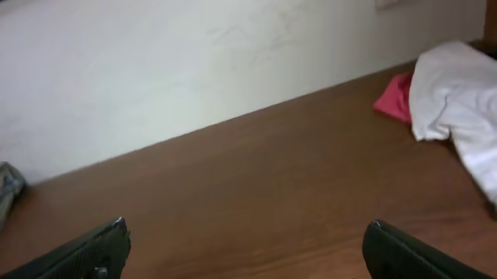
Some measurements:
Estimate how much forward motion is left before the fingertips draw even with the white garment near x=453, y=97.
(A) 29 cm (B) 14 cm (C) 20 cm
A
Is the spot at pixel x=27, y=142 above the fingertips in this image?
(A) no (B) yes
B
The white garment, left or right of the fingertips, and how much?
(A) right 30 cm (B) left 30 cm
A
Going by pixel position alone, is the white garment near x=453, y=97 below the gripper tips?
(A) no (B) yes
A
